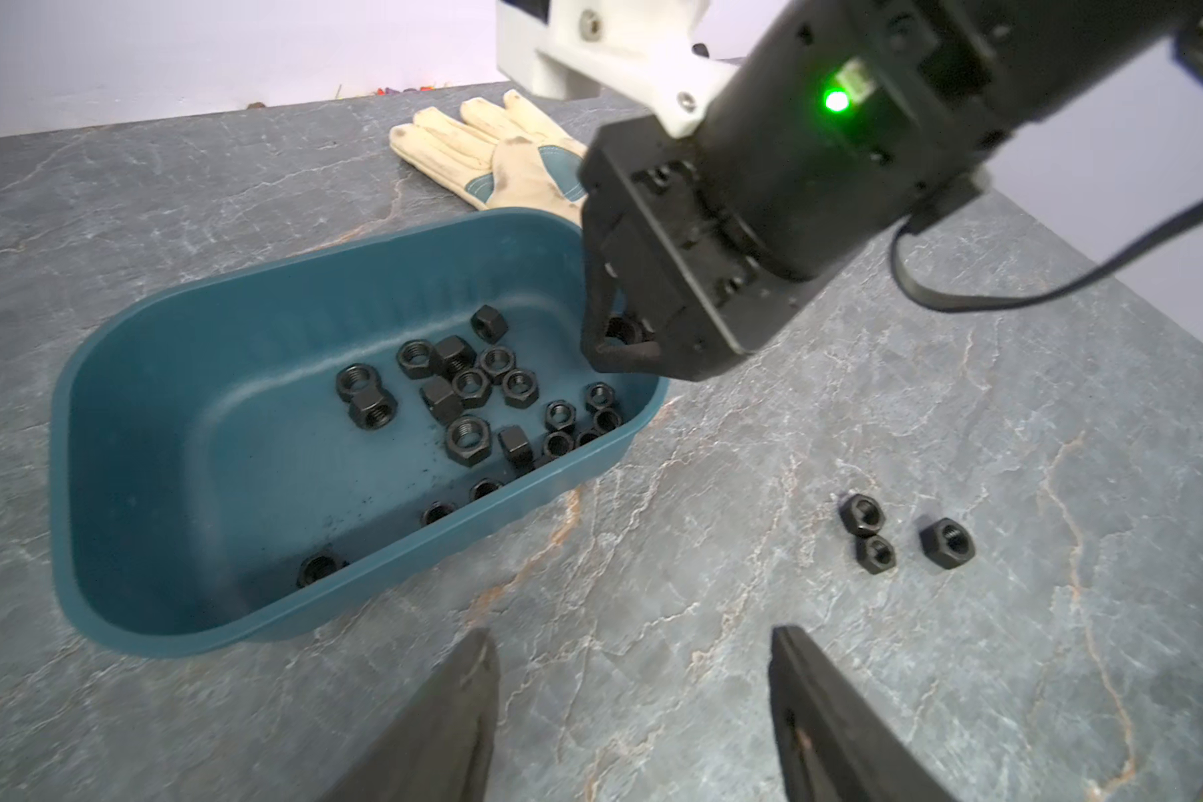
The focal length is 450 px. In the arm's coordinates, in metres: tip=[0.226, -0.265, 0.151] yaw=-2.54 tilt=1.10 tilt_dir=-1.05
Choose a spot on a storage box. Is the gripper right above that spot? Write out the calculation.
Storage box: pixel (189, 452)
Going straight down, the gripper lands at: (581, 697)
Offset right in the image ≈ -0.205 m
Offset up in the image ≈ 0.095 m
Image right, in the arm's axes = (cos(yaw), sin(yaw)) = (cos(-2.54), sin(-2.54)) = (-0.824, -0.566)
Image up, in the arm's axes = (-sin(yaw), cos(yaw)) = (0.566, -0.824)
Move = offset right × image right + offset up × image up = -0.205 × (-0.824, -0.566) + 0.095 × (0.566, -0.824) = (0.223, 0.038) m
New position = tip + move = (0.226, -0.265) + (0.223, 0.038) = (0.449, -0.227) m
Distance to move = √(0.223² + 0.038²) = 0.226 m
Lined up (within 0.02 m)? 0.226 ≥ 0.02, so no
